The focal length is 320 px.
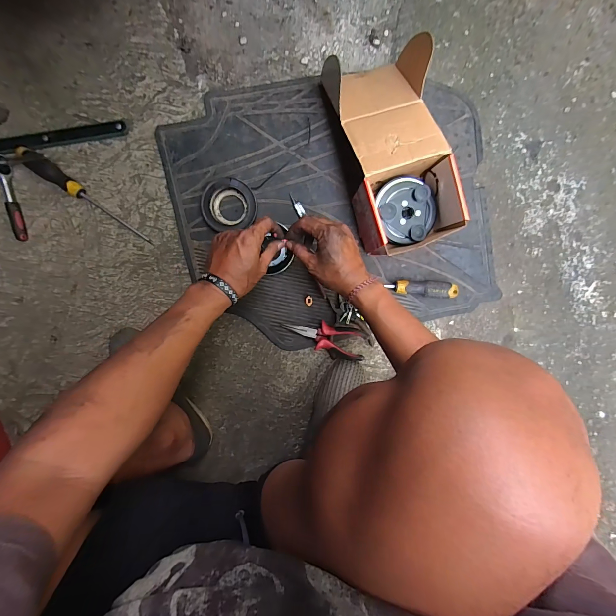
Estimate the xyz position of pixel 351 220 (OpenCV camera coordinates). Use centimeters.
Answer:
(7.9, -15.9, 58.1)

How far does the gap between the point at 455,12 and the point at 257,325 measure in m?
0.640

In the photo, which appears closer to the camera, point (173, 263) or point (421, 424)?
point (421, 424)

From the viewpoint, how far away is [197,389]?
615 mm

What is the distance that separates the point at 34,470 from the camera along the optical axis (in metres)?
0.245

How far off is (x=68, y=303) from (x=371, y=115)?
633mm

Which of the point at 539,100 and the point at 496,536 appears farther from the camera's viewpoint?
the point at 539,100

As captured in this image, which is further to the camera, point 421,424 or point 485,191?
point 485,191

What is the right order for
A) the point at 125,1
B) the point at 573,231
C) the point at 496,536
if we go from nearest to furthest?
1. the point at 496,536
2. the point at 125,1
3. the point at 573,231

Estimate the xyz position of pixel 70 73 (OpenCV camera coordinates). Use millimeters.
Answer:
(-407, -401, 545)

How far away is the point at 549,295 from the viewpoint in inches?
24.51

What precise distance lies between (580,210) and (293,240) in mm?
559

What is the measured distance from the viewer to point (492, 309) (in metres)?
0.625

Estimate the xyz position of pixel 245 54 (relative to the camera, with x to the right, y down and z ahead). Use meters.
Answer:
(-0.110, -0.445, 0.560)

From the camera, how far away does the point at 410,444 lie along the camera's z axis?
0.160 meters

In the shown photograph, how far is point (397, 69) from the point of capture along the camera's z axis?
53.9cm

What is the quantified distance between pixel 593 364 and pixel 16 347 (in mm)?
1145

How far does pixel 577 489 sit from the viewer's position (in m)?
0.143

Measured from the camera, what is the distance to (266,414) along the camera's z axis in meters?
0.613

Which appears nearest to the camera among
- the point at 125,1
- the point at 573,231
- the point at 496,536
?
the point at 496,536

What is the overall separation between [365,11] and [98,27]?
0.453 m

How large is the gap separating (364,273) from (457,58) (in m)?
0.445

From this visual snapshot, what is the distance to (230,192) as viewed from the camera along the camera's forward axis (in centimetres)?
57.5
